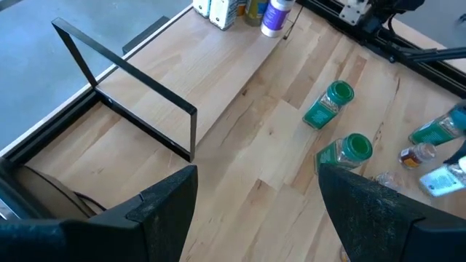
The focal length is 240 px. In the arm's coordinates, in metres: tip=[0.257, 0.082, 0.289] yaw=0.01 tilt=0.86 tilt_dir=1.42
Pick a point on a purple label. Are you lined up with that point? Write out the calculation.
Purple label: pixel (275, 15)
Spot straight below the gripper: (207, 233)
Error right in the image ≈ 0.105 m
Error up in the image ≈ 0.396 m
Image right, in the arm's axes = (cos(yaw), sin(yaw)) = (cos(0.01), sin(0.01)) = (1.000, 0.010)
Image up, in the arm's axes = (-sin(yaw), cos(yaw)) = (-0.010, 1.000)
Move = error right × image right + error up × image up = 0.105 × (1.000, 0.010) + 0.396 × (-0.010, 1.000) = (0.101, 0.397) m
Target = tip + move = (0.257, 0.082) + (0.101, 0.397) = (0.358, 0.479) m
Distance to move = √(0.101² + 0.397²) = 0.410 m
Lined up (within 0.02 m)? 0.410 ≥ 0.02, so no
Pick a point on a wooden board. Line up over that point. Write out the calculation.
Wooden board: pixel (261, 220)
Spot straight below the gripper: (207, 233)
Error right in the image ≈ 0.088 m
Error up in the image ≈ 0.021 m
Image right, in the arm's axes = (cos(yaw), sin(yaw)) = (cos(0.01), sin(0.01)) = (1.000, 0.010)
Image up, in the arm's axes = (-sin(yaw), cos(yaw)) = (-0.010, 1.000)
Move = error right × image right + error up × image up = 0.088 × (1.000, 0.010) + 0.021 × (-0.010, 1.000) = (0.088, 0.022) m
Target = tip + move = (0.257, 0.082) + (0.088, 0.022) = (0.345, 0.104) m
Distance to move = √(0.088² + 0.022²) = 0.091 m
Lined up before moving (within 0.02 m)? 0.091 ≥ 0.02, so no
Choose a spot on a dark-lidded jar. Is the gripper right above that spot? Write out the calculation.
Dark-lidded jar: pixel (337, 97)
Spot straight below the gripper: (207, 233)
Error right in the image ≈ 0.201 m
Error up in the image ≈ 0.209 m
Image right, in the arm's axes = (cos(yaw), sin(yaw)) = (cos(0.01), sin(0.01)) = (1.000, 0.010)
Image up, in the arm's axes = (-sin(yaw), cos(yaw)) = (-0.010, 1.000)
Move = error right × image right + error up × image up = 0.201 × (1.000, 0.010) + 0.209 × (-0.010, 1.000) = (0.199, 0.211) m
Target = tip + move = (0.257, 0.082) + (0.199, 0.211) = (0.456, 0.293) m
Distance to move = √(0.199² + 0.211²) = 0.290 m
Lined up (within 0.02 m)? 0.290 ≥ 0.02, so no
